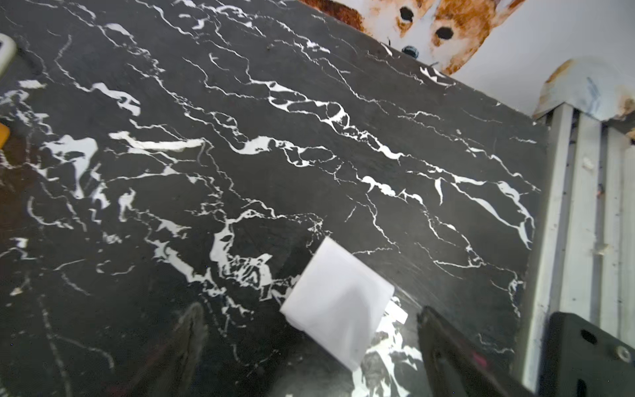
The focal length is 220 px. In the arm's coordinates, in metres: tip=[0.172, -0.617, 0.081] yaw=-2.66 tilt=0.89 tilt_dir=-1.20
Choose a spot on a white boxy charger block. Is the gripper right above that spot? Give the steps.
White boxy charger block: at (333, 306)
Where the gripper would land: (304, 315)
Offset right in the image ≈ 0.016 m
Offset up in the image ≈ 0.004 m
Image right, in the arm's axes = (cos(yaw), sin(yaw)) = (cos(-2.66), sin(-2.66)) = (-0.886, -0.463)
Image up, in the arm's axes = (-sin(yaw), cos(yaw)) = (0.463, -0.886)
Move = offset right * image right + offset up * image up = 0.016 * (-0.886, -0.463) + 0.004 * (0.463, -0.886) = (-0.012, -0.011) m
Target = tip + move = (0.172, -0.617) + (-0.012, -0.011) = (0.160, -0.628) m
Distance to move = sqrt((-0.012)^2 + (-0.011)^2) = 0.016 m
Lined up (within 0.02 m)? 0.016 < 0.02, so yes
